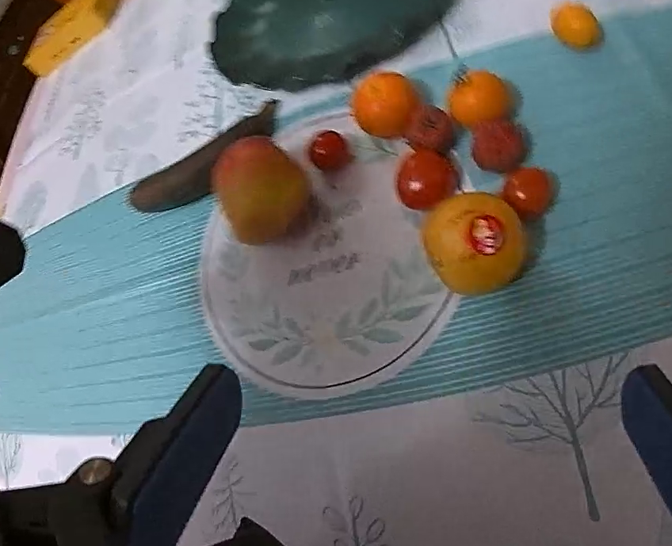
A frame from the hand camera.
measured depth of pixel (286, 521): 26.7 cm
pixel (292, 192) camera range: 28.9 cm
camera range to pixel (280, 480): 27.6 cm
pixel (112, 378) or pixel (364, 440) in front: pixel (364, 440)
